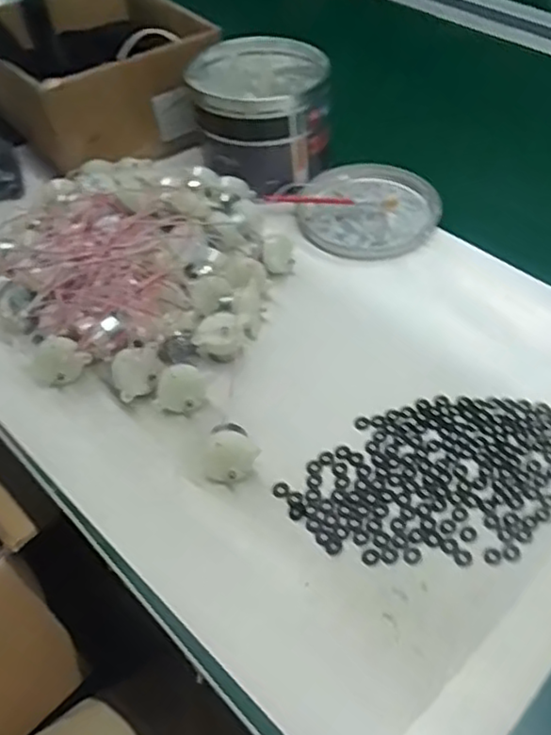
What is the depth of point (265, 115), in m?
0.565
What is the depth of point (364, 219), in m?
0.604
